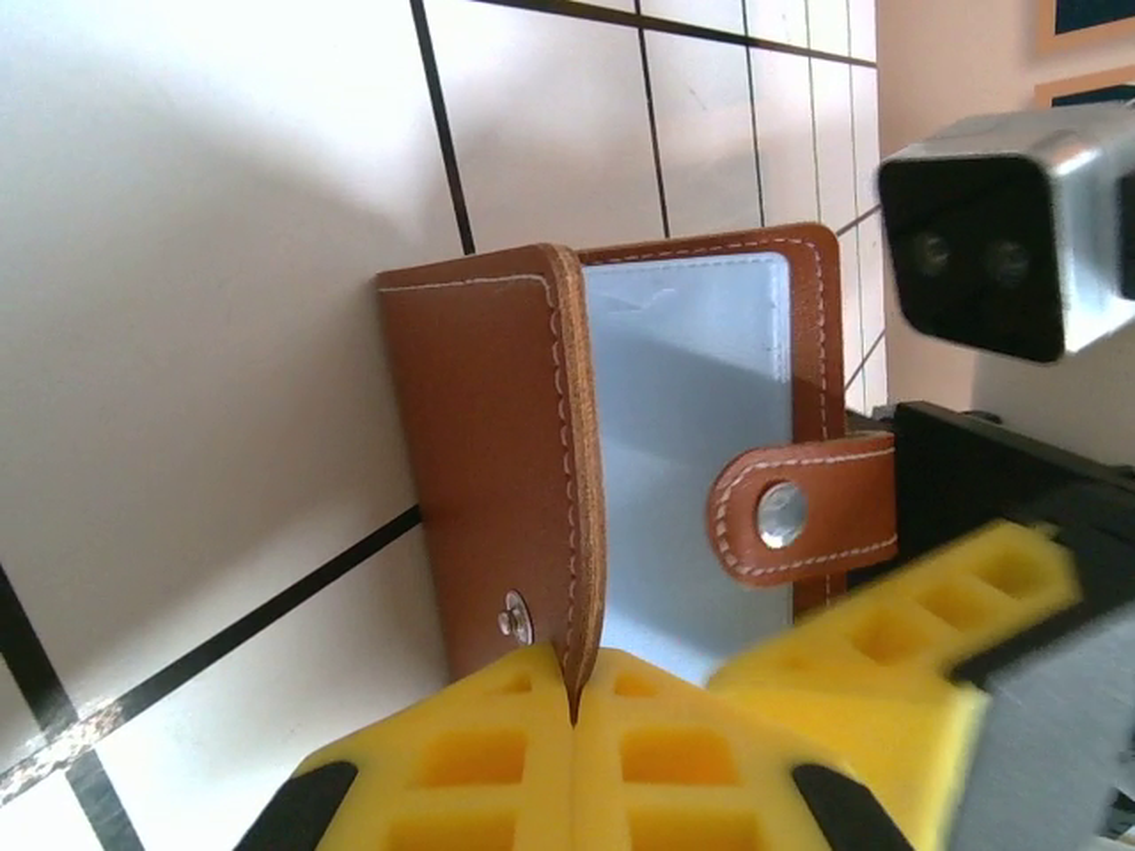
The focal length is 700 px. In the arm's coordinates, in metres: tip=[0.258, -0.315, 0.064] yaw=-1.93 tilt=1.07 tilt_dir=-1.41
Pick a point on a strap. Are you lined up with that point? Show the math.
Strap: at (807, 515)
Spot straight below the gripper: (313, 623)
Offset right in the image ≈ 0.059 m
Offset up in the image ≈ 0.017 m
Image right, in the arm's axes = (cos(yaw), sin(yaw)) = (cos(-1.93), sin(-1.93)) = (-0.352, -0.936)
Image up, in the arm's axes = (-sin(yaw), cos(yaw)) = (0.936, -0.352)
Move = offset right × image right + offset up × image up = 0.059 × (-0.352, -0.936) + 0.017 × (0.936, -0.352) = (-0.005, -0.061) m
New position = tip + move = (0.258, -0.315) + (-0.005, -0.061) = (0.253, -0.376) m
Distance to move = √((-0.005)² + (-0.061)²) = 0.061 m
Lined up (within 0.02 m)? 0.061 ≥ 0.02, so no
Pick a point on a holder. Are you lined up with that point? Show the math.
Holder: at (488, 461)
Spot straight below the gripper: (313, 623)
Offset right in the image ≈ 0.003 m
Offset up in the image ≈ 0.029 m
Image right, in the arm's axes = (cos(yaw), sin(yaw)) = (cos(-1.93), sin(-1.93)) = (-0.352, -0.936)
Image up, in the arm's axes = (-sin(yaw), cos(yaw)) = (0.936, -0.352)
Move = offset right × image right + offset up × image up = 0.003 × (-0.352, -0.936) + 0.029 × (0.936, -0.352) = (0.026, -0.013) m
New position = tip + move = (0.258, -0.315) + (0.026, -0.013) = (0.284, -0.328) m
Distance to move = √(0.026² + (-0.013)²) = 0.029 m
Lined up (within 0.02 m)? 0.029 ≥ 0.02, so no
